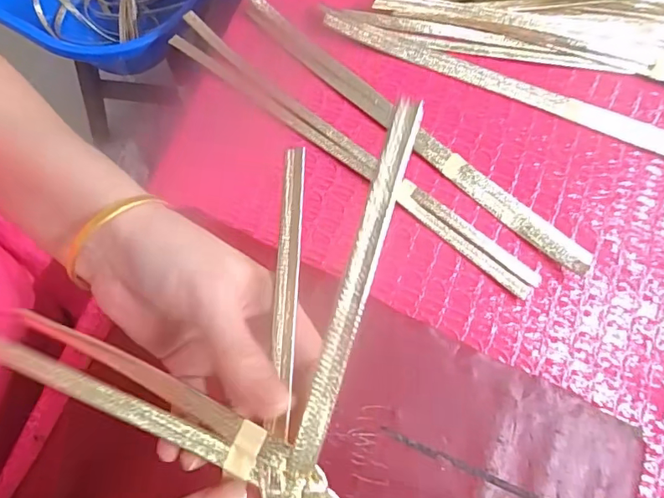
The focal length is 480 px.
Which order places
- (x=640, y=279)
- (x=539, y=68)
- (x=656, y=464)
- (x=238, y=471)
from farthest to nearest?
(x=539, y=68) > (x=640, y=279) > (x=656, y=464) > (x=238, y=471)

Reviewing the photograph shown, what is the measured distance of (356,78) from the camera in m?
0.372

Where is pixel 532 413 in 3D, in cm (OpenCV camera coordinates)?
(11.3, 9.4, 29.9)

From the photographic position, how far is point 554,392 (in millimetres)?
305

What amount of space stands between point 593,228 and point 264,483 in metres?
0.293

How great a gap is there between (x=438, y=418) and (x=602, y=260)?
0.164 metres

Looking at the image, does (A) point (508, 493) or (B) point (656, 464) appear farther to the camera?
(B) point (656, 464)

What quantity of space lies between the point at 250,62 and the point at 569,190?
250 millimetres

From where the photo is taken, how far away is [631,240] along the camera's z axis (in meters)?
0.364

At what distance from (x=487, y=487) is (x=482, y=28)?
1.062 feet

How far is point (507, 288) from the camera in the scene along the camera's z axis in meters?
0.338

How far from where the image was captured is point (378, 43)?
379mm

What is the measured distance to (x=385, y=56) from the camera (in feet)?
1.240

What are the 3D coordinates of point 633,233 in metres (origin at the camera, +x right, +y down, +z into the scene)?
(0.204, -0.012, 0.367)

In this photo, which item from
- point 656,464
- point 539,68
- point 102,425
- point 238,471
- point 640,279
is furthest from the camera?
point 539,68

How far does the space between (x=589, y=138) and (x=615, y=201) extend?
2.00 inches

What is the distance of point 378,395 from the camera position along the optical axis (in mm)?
289

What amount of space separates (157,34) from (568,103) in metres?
0.414

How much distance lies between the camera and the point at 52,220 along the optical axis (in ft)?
0.671

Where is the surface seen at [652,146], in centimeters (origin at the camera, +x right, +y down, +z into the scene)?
(23.2, -7.6, 39.1)

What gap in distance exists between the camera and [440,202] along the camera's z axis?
0.350 m

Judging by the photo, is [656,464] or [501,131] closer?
[656,464]

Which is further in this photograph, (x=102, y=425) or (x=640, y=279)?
(x=640, y=279)
